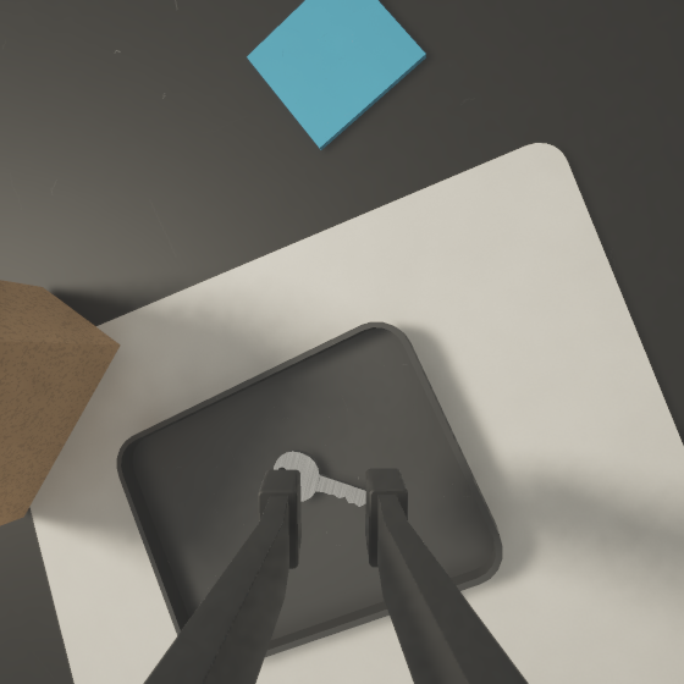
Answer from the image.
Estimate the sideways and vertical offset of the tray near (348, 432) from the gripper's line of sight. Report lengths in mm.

Right 6 mm, up 8 mm.

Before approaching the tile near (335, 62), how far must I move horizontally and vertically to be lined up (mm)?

Right 1 mm, up 160 mm.

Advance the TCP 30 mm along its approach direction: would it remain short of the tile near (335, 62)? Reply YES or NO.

YES.

